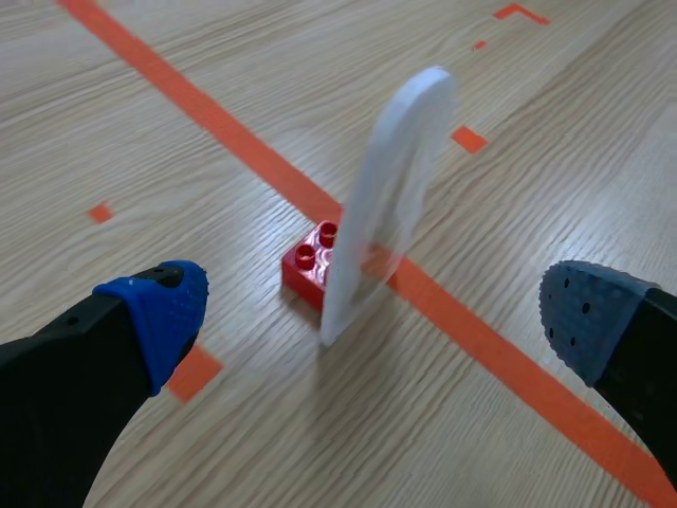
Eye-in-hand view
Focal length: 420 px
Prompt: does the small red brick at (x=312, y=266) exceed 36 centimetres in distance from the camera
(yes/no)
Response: No.

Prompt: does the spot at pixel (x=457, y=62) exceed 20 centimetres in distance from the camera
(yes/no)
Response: Yes.

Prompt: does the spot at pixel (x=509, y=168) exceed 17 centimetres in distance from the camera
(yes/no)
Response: Yes.

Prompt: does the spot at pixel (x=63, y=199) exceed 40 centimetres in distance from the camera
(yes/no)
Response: No.

